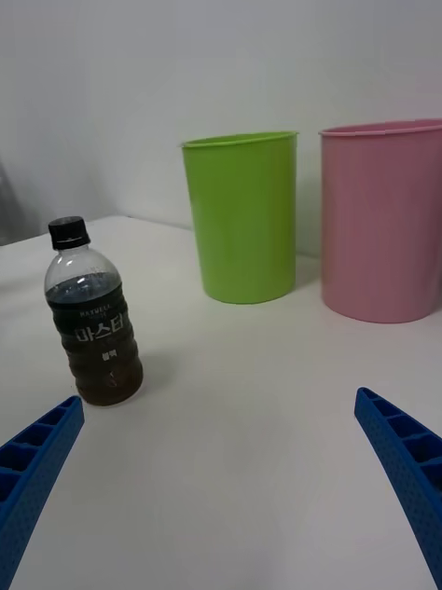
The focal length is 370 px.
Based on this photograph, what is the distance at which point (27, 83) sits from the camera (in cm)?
119.6

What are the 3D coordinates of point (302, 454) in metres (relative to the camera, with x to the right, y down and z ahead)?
(0.065, 0.128, 0.292)

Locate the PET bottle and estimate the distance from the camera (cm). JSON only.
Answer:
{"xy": [92, 315], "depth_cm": 31.9}

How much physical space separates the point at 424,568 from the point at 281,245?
1.231 ft

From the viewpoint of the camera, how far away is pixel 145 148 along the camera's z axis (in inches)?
35.13

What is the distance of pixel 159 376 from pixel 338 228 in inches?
10.58

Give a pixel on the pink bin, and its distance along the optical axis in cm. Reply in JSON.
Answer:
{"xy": [386, 220], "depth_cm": 39.5}

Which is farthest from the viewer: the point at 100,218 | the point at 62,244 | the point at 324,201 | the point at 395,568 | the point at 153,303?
the point at 100,218

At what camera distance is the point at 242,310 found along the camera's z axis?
0.518m

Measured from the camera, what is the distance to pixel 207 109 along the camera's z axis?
0.708 m

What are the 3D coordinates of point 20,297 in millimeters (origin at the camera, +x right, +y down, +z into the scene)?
(-354, 5, 641)

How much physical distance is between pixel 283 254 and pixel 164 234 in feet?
1.504

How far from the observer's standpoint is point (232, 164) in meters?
0.442

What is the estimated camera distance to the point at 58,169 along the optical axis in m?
1.292

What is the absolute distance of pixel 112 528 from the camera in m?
0.251

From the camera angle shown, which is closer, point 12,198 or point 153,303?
point 153,303

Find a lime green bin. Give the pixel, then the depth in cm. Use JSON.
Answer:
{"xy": [244, 215], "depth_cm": 47.3}

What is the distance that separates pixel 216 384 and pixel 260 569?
0.180 metres

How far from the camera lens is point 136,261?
2.450 feet

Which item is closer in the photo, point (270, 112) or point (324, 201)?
point (324, 201)
